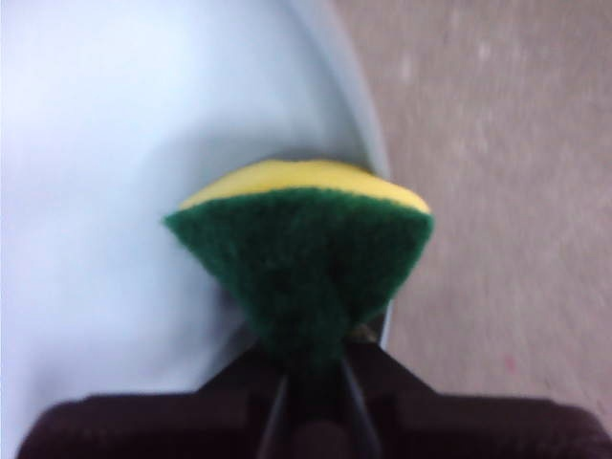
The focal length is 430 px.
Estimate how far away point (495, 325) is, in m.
0.340
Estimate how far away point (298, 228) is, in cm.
8.9
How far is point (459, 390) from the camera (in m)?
0.319
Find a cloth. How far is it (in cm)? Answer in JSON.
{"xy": [301, 258], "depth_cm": 8.9}
